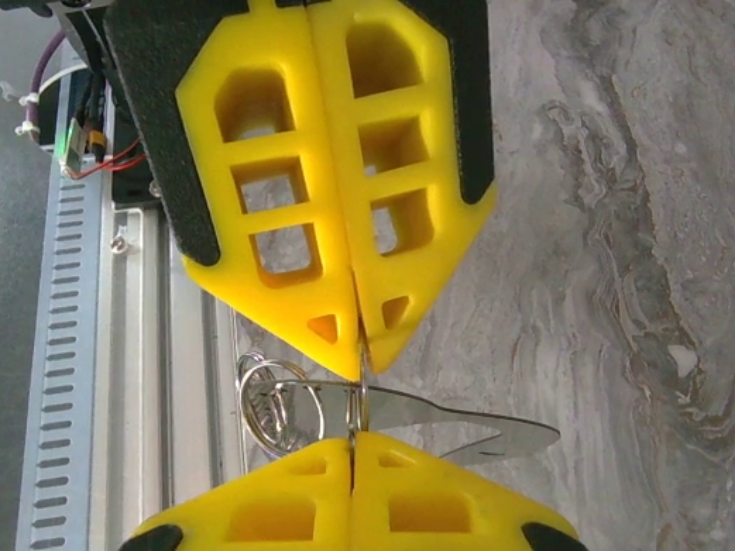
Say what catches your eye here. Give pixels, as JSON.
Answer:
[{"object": "keyring", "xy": [268, 403]}]

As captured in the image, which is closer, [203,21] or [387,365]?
[203,21]

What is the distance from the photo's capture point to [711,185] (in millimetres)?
434

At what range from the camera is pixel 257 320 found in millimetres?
88

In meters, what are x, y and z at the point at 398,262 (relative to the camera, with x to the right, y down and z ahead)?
(0.005, -0.002, 0.089)

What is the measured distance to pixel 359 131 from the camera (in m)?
0.081

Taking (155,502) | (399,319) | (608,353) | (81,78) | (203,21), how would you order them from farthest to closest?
(81,78)
(608,353)
(155,502)
(399,319)
(203,21)

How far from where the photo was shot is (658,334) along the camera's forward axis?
380 mm

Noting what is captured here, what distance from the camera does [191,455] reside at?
0.329 metres

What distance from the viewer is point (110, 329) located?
1.175 feet

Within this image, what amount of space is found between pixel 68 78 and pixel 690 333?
518 mm

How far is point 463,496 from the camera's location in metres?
0.072

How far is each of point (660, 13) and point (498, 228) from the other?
296 millimetres

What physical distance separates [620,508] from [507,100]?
31.1cm

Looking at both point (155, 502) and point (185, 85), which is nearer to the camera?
point (185, 85)

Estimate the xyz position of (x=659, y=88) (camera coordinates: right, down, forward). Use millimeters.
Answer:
(250, -161, 473)

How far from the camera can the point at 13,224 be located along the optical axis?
385 mm
